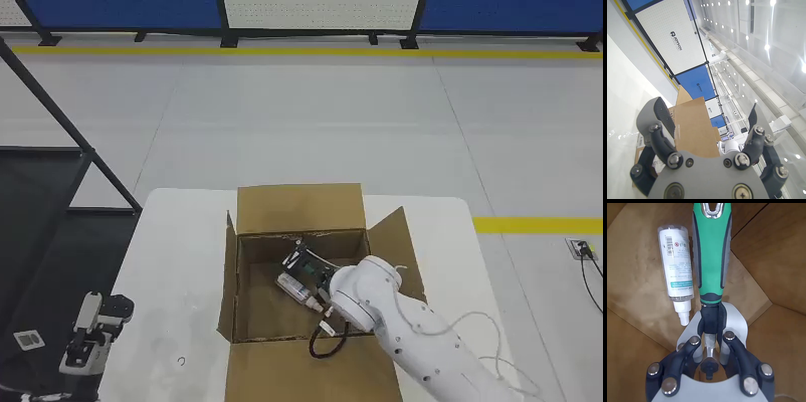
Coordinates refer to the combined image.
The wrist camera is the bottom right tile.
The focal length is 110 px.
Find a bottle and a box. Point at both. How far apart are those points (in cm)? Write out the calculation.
Bottle: at (677, 261), depth ≈ 14.8 cm
Box: at (800, 261), depth ≈ 10.4 cm
Difference in the image plane ≈ 13.9 cm
Depth difference = 14.8 − 10.4 = 4.4 cm
Distance = √(difference in the image plane² + depth difference²) = √(13.9² + 4.4²) = 14.6 cm
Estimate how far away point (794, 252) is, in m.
0.102
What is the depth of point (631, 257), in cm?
16.8
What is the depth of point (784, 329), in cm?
18.3
